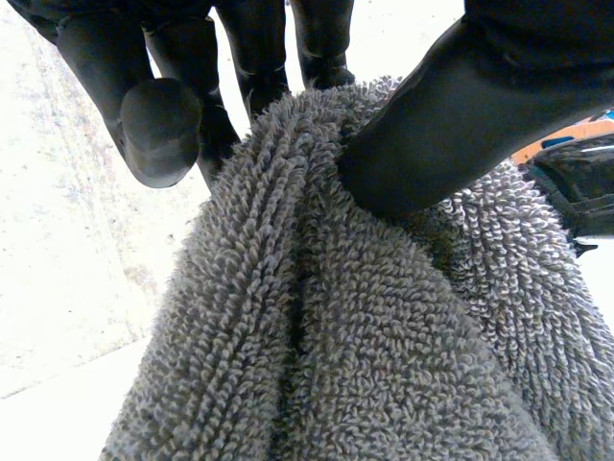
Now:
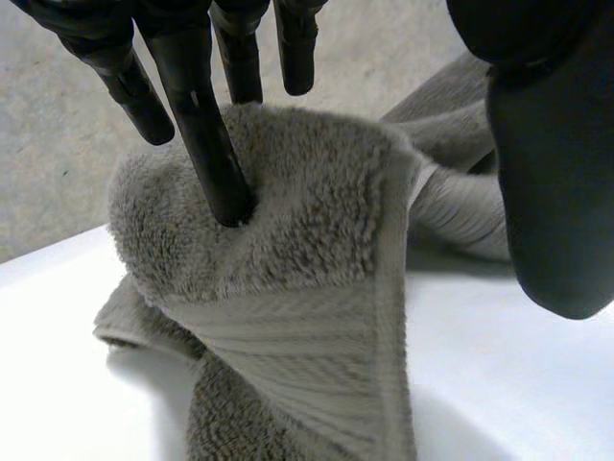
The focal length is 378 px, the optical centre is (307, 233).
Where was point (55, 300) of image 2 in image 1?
out of view
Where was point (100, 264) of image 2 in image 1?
out of view
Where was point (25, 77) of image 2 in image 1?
out of view
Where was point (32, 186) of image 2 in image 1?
out of view
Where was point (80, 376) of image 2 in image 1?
out of view
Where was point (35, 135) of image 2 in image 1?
out of view
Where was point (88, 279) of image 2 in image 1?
out of view
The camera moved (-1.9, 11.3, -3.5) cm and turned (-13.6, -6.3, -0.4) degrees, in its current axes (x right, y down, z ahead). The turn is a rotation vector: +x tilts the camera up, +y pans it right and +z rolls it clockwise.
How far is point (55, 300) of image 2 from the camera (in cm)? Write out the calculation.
In image 1: out of view, so can't triangulate
Depth by eye ≈ 37.5 cm
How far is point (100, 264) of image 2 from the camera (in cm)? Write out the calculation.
In image 1: out of view, so can't triangulate
Depth by eye ≈ 43.8 cm
